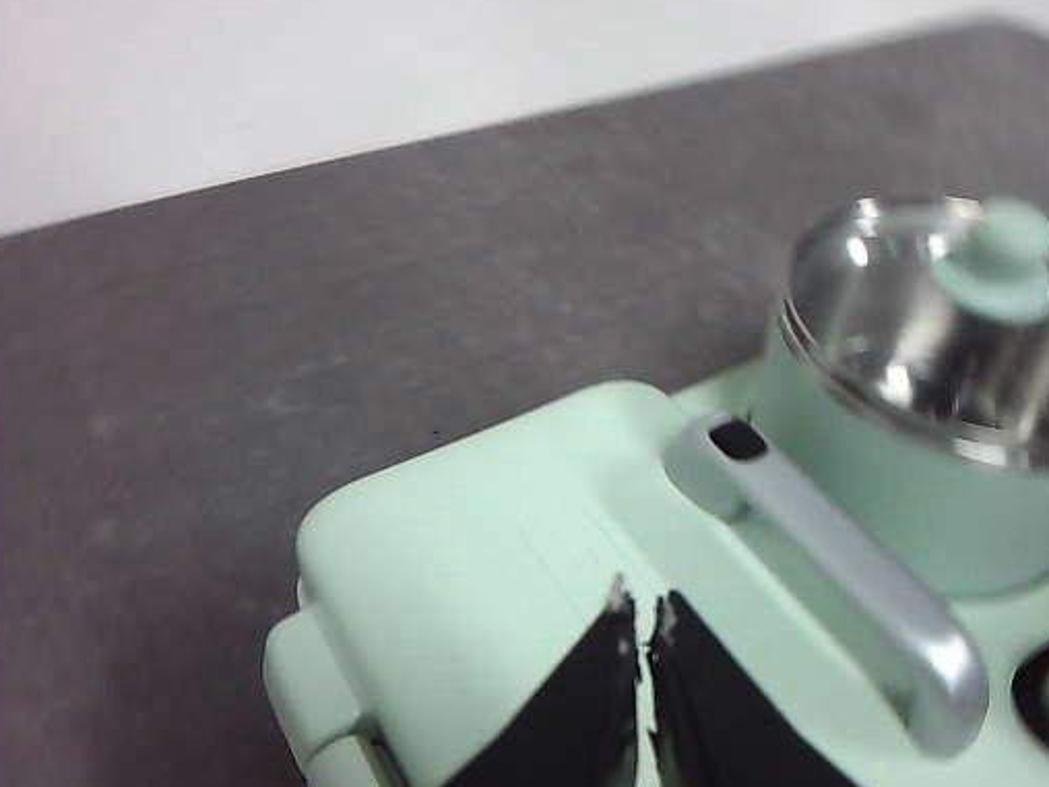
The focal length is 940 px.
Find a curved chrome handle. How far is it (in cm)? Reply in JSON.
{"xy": [721, 461], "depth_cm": 33.4}
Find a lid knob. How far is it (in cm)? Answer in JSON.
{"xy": [996, 275], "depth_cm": 36.1}
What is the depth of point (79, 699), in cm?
37.7
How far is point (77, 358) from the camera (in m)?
0.52
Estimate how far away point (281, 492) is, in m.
0.46
